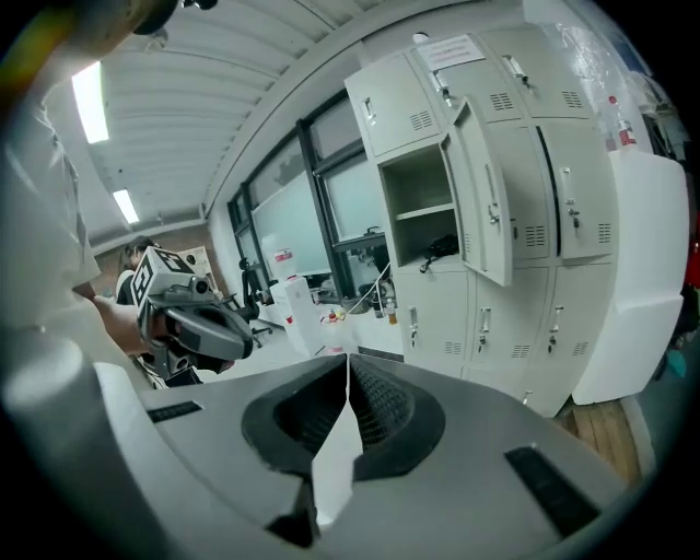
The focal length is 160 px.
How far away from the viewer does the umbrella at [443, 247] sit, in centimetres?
66.3 cm.
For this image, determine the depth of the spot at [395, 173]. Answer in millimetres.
Maybe 695 mm.
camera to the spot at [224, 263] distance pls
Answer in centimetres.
The depth is 321.1 cm.
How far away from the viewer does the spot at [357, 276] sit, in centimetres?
It's about 177.9 cm away.
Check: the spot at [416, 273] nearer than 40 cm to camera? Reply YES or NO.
NO
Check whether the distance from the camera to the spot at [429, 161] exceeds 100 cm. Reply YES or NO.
NO
